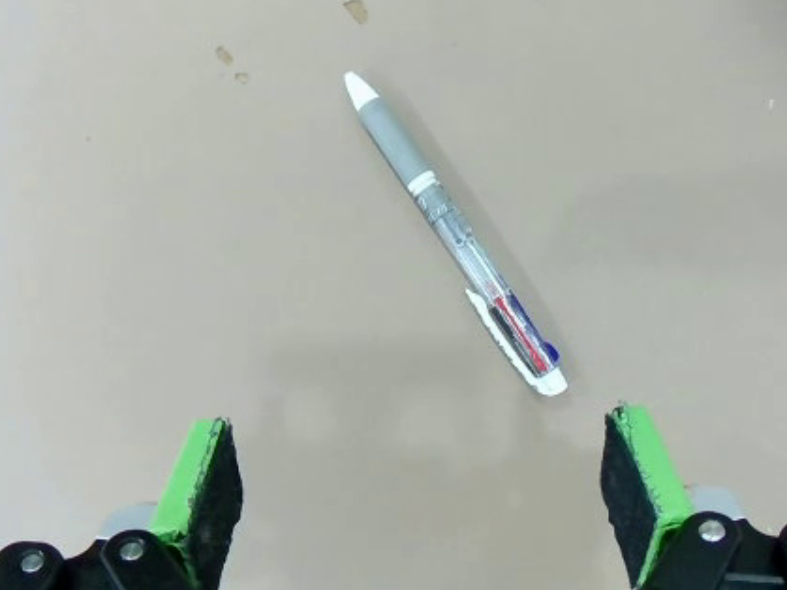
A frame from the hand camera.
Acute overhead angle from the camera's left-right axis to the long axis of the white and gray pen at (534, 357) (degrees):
57
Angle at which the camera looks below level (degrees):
82
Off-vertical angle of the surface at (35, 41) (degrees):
90
